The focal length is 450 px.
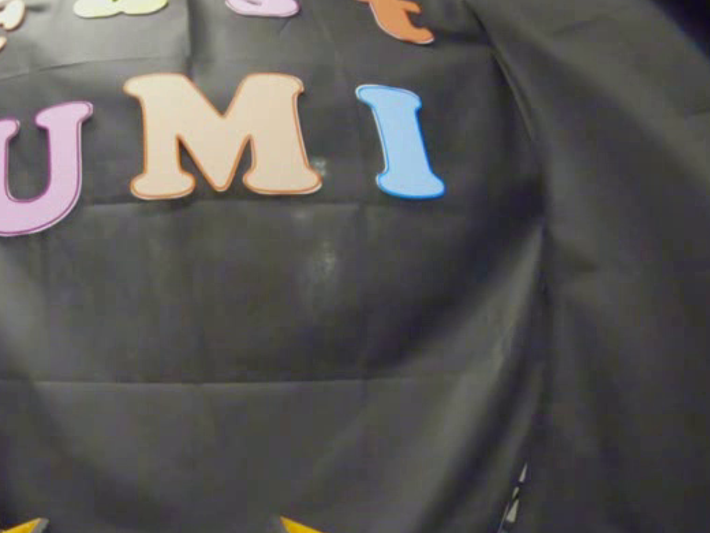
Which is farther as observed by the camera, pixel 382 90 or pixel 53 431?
pixel 382 90

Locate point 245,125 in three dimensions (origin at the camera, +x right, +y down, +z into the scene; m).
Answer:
(-0.178, -0.308, 0.789)

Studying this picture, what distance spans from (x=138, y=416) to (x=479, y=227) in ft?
2.647

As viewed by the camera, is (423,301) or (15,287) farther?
(423,301)

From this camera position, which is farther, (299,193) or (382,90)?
(382,90)

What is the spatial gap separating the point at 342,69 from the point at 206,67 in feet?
0.939

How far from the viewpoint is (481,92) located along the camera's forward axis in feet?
3.431

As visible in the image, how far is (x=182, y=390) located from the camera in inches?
27.28

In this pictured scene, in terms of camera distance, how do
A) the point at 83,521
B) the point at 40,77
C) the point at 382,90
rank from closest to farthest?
1. the point at 83,521
2. the point at 40,77
3. the point at 382,90

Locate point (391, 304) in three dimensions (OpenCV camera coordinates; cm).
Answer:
(6.9, 7.7, 84.8)

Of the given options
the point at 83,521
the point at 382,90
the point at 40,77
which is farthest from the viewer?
the point at 382,90

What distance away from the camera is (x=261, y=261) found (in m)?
0.769

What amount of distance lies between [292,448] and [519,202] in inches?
31.27

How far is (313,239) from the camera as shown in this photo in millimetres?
807

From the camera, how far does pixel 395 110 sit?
0.920 m

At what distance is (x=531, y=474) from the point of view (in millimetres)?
869

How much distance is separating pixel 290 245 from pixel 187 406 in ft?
1.224

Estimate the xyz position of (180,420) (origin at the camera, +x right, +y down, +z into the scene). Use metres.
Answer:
(-0.291, 0.303, 0.680)

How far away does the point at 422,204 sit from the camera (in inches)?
35.45

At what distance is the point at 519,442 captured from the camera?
90.0 cm

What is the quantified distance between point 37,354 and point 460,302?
826 millimetres

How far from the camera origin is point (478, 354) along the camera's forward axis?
904 millimetres

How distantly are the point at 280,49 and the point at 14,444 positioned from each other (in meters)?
1.063
